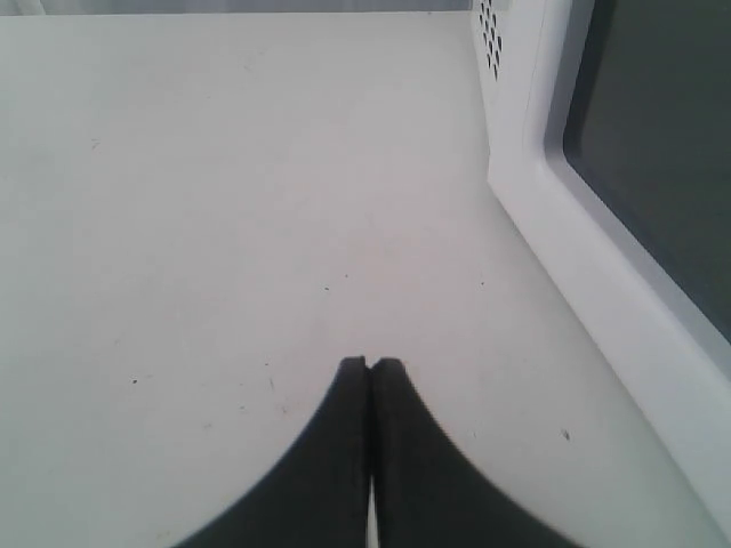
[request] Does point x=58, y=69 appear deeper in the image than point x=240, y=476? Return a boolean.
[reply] True
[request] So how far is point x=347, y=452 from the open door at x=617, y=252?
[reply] 0.203 m.
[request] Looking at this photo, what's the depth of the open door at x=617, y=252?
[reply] 0.247 m.
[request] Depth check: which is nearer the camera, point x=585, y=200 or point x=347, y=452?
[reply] Point x=347, y=452.
